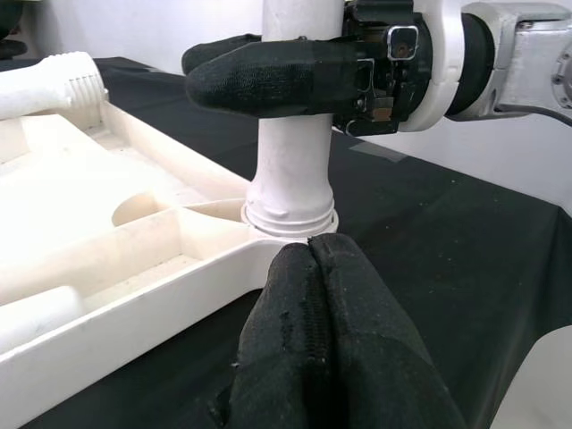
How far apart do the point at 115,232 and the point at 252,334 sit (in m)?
0.162

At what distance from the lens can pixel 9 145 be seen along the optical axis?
309 mm

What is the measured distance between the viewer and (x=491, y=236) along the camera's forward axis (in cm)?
29.9

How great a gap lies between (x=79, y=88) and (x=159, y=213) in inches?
8.65

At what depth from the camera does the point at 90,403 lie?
15.1 cm

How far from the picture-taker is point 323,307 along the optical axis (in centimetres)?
6.8

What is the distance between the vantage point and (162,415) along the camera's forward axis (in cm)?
15.1

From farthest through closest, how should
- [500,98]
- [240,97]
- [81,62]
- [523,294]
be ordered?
[81,62] > [523,294] > [500,98] > [240,97]

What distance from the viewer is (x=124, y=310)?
15.3cm

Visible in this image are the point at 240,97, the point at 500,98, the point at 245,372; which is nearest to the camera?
the point at 245,372

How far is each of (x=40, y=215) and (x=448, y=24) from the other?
0.854ft

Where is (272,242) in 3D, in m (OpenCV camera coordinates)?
(-0.010, 0.015, 0.198)

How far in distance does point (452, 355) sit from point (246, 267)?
0.396 feet

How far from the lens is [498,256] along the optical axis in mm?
277

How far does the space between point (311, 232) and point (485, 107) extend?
0.107 metres

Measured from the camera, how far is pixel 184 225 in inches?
8.59

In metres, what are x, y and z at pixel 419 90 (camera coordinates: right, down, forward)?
(0.055, -0.053, 0.153)

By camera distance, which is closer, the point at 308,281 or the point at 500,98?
the point at 308,281

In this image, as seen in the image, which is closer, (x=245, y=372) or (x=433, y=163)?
(x=245, y=372)

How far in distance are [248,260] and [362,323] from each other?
0.459 ft

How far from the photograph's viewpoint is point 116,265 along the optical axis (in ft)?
0.660

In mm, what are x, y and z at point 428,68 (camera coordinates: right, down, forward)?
(57, -61, 149)

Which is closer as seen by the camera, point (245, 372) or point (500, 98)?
point (245, 372)
